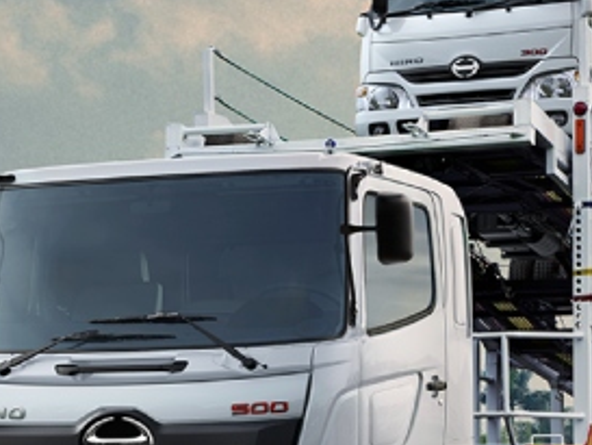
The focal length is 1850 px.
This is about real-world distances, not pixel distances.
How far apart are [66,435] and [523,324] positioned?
21.3ft

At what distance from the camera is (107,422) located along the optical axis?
8.34 metres

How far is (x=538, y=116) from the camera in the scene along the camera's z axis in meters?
11.6

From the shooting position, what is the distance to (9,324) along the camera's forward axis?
8845 millimetres

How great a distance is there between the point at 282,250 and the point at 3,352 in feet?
4.64

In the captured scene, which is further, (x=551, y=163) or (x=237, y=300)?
(x=551, y=163)

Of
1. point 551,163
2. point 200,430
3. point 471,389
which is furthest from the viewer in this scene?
point 551,163

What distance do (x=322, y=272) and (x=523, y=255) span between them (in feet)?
18.3

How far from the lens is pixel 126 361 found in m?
8.42

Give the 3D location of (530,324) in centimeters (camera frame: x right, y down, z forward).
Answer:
(181, 79, 1425)

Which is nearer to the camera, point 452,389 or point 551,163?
point 452,389

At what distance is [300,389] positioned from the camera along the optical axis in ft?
27.1

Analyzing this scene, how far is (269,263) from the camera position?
863 centimetres

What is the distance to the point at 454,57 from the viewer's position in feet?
43.8

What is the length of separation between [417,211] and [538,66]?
4.18m

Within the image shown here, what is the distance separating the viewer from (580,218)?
38.6 ft

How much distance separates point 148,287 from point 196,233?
1.15 ft

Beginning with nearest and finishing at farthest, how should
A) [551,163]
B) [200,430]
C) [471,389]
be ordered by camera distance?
[200,430]
[471,389]
[551,163]

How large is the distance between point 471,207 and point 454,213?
119 inches

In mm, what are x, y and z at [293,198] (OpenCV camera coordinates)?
(-10, -113, 8776)

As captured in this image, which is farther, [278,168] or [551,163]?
[551,163]

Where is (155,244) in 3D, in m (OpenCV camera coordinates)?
(-0.68, 0.10, 8.85)

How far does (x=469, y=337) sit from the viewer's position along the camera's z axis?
31.7 feet
